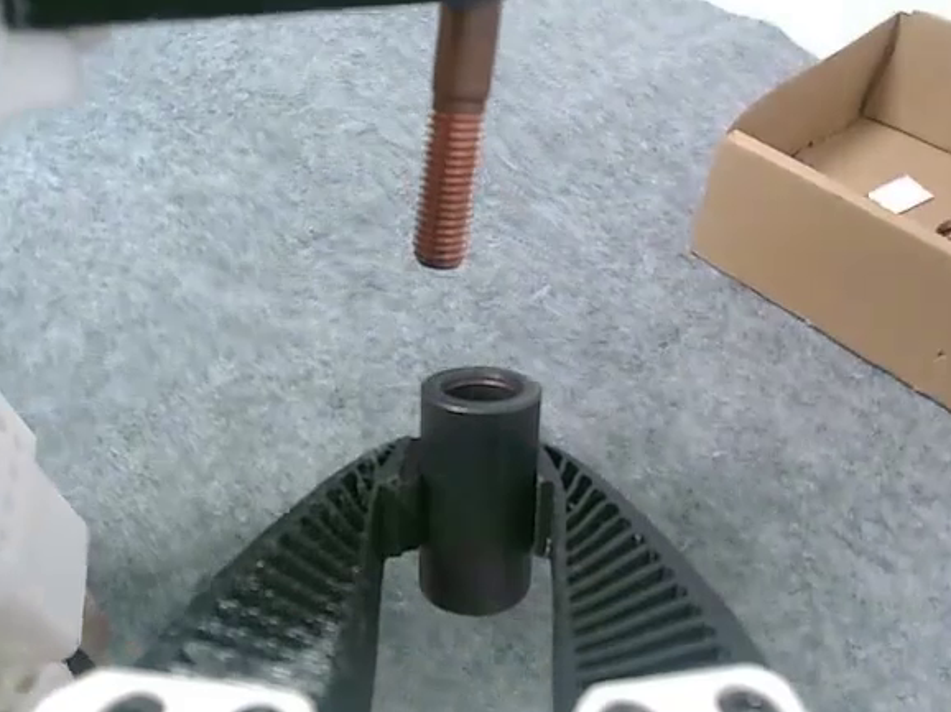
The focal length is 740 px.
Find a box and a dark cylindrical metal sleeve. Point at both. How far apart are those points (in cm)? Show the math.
Box: at (922, 102), depth ≈ 42.0 cm
Dark cylindrical metal sleeve: at (479, 411), depth ≈ 11.6 cm
Offset in the image plane ≈ 27.4 cm
Depth offset = 42.0 - 11.6 = 30.4 cm
Distance = √(offset in the image plane² + depth offset²) = √(27.4² + 30.4²) = 40.9 cm
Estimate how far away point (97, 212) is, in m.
0.351
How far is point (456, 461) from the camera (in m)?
0.118
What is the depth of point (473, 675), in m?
0.229
